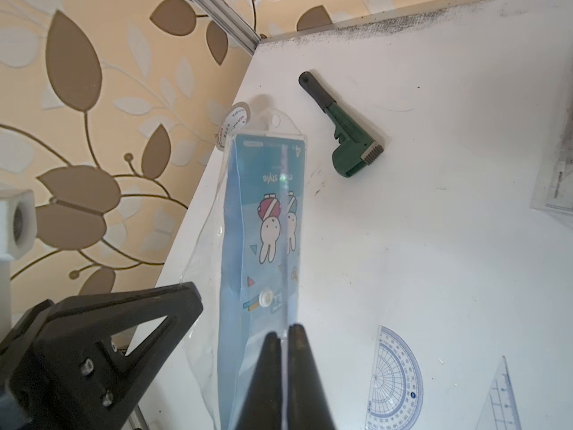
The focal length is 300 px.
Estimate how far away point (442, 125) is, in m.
0.343
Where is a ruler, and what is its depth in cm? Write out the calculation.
Pixel: (394, 403)
Edge pixels: (371, 380), (422, 386)
Size in pixels = √((422 − 371)² + (386 − 380)²) = 51 px
Real size ≈ 4.7 cm
Distance = focal length × real size / size in pixels = 300 × 4.7 / 51 = 27.6 cm
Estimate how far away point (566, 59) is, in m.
0.287
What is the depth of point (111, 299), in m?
0.181
